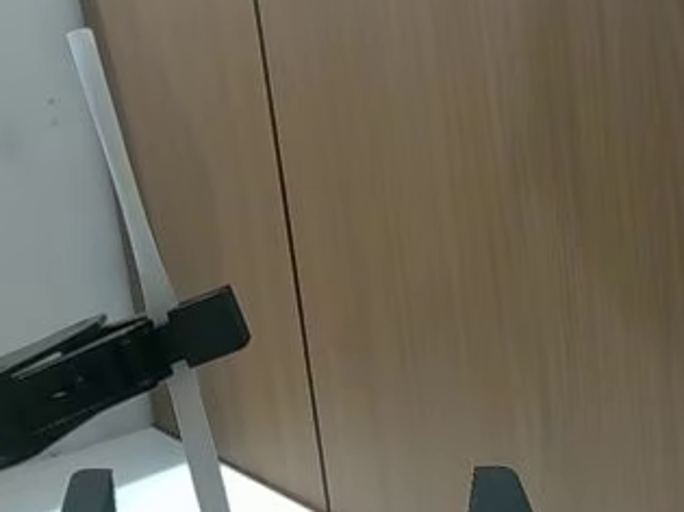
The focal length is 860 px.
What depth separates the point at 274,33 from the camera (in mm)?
572

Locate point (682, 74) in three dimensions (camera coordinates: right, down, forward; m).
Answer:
(0.125, -0.067, 0.343)

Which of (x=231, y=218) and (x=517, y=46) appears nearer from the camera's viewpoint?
(x=517, y=46)

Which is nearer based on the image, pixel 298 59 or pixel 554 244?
pixel 554 244

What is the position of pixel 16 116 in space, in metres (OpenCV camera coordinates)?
(-0.333, -0.144, 0.850)

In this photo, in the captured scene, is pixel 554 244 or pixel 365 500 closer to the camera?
pixel 554 244

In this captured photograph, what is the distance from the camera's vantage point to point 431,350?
0.50 m

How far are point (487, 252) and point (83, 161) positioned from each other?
57.7 centimetres

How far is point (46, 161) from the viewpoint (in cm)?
87.0

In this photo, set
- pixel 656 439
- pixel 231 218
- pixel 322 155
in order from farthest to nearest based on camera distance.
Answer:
pixel 231 218
pixel 322 155
pixel 656 439

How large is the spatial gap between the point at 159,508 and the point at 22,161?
1.281ft

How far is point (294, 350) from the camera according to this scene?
0.64m

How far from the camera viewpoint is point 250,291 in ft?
2.23

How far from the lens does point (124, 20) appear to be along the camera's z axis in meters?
0.79

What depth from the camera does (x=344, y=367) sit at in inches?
23.09

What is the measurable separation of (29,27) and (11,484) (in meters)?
0.47

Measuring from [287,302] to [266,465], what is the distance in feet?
0.58

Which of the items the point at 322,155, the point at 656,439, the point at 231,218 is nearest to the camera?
the point at 656,439

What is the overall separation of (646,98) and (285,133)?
0.28m

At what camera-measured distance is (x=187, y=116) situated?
71.4 centimetres

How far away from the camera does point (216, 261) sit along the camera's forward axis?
72.4 cm

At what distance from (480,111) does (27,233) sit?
584mm

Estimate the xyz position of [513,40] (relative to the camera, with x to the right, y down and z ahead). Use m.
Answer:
(0.075, -0.097, 0.405)
